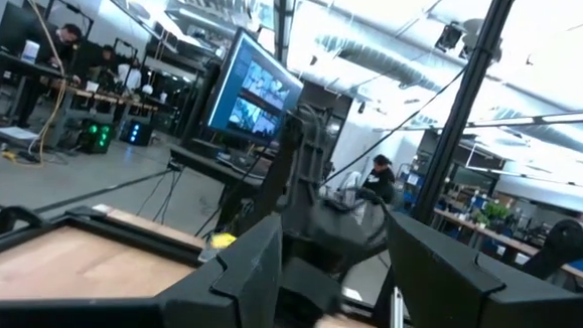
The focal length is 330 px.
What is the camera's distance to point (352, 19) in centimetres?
416.0

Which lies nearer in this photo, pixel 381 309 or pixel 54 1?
pixel 381 309

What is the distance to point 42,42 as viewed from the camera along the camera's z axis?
3.669 meters

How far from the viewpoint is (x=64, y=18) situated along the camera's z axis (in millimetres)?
4532

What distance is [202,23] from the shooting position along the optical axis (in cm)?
522.0

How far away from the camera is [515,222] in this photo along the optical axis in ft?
13.350

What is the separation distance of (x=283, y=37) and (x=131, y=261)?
3536 millimetres

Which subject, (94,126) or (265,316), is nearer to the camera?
(265,316)

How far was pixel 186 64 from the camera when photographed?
5.468 meters

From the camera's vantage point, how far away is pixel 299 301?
285 millimetres

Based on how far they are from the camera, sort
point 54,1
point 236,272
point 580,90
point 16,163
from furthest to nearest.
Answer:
point 54,1, point 580,90, point 16,163, point 236,272

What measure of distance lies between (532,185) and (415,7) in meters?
3.460

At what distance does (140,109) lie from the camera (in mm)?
5458

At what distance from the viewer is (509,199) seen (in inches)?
198.28

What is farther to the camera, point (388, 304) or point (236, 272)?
point (388, 304)

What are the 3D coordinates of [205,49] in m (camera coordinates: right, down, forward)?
(-1.413, -1.891, 5.450)

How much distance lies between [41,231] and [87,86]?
4.478m

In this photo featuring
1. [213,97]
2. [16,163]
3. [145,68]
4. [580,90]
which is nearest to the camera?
[213,97]

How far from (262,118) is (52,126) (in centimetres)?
352.2

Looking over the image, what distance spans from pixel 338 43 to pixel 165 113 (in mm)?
3090

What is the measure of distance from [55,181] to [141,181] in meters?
1.033

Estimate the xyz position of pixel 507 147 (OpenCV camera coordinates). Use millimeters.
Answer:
(3455, -264, 5059)

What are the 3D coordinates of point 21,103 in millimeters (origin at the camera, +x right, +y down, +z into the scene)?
(-3085, -696, 3798)
